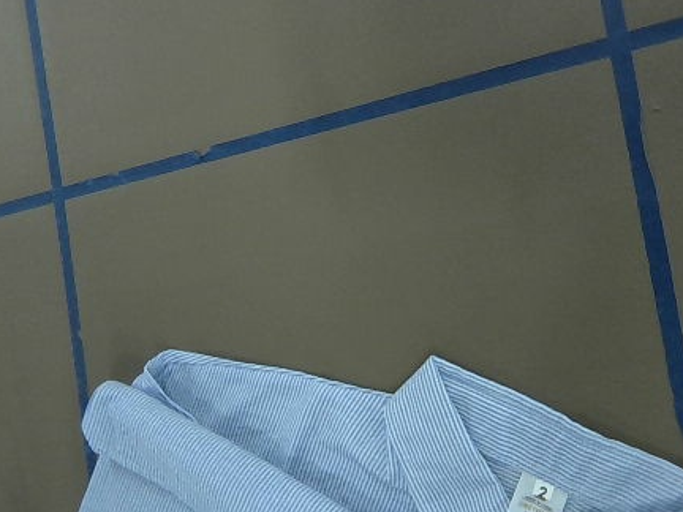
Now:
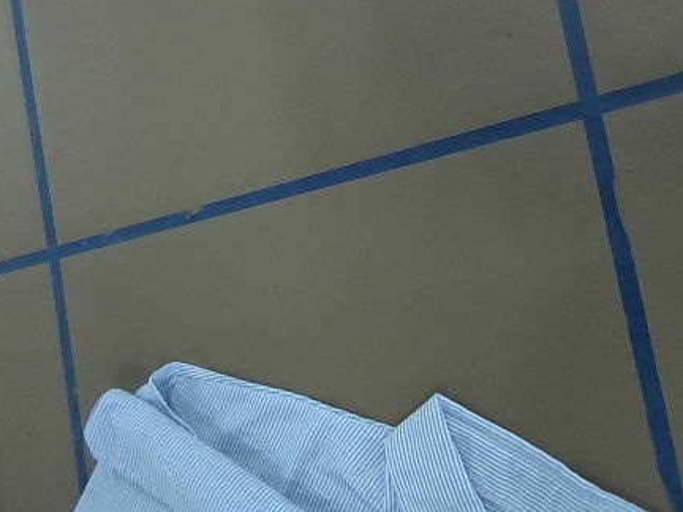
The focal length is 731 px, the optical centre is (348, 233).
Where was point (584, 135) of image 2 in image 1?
[611, 73]
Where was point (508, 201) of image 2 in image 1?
[529, 142]
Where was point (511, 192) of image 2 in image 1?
[533, 132]
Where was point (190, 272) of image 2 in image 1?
[198, 214]
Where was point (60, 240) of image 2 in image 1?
[65, 181]
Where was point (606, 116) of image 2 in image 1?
[634, 53]
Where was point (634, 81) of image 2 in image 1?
[666, 17]
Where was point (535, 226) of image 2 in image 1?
[556, 168]
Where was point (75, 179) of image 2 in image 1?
[81, 118]
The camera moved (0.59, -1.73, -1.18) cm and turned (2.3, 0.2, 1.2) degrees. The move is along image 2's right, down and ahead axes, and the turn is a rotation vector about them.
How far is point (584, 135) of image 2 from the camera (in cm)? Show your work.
Match in image 1: (611, 73)
Lens distortion: small
Without the rotation = (611, 73) rotated by (-2.3, -0.2, -1.2) degrees = (603, 98)
Parallax in y = 98 - 135 = -37 px
Pixels from centre = 98 - 233 = -135 px
Depth = (focal length × move down - pixels from centre × move ahead) / parallax = (731 × (-1.73) - (-135) × (-1.18)) / (-37) = (-1264.63 - 159.3) / (-37) = -1423.93 / (-37) = 38.5 cm
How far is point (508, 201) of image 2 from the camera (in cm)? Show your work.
Match in image 1: (529, 142)
Lens distortion: small
Without the rotation = (529, 142) rotated by (-2.3, -0.2, -1.2) degrees = (524, 168)
Parallax in y = 168 - 201 = -33 px
Pixels from centre = 168 - 233 = -65 px
Depth = (focal length × move down - pixels from centre × move ahead) / parallax = (731 × (-1.73) - (-65) × (-1.18)) / (-33) = (-1264.63 - 76.7) / (-33) = -1341.33 / (-33) = 40.6 cm
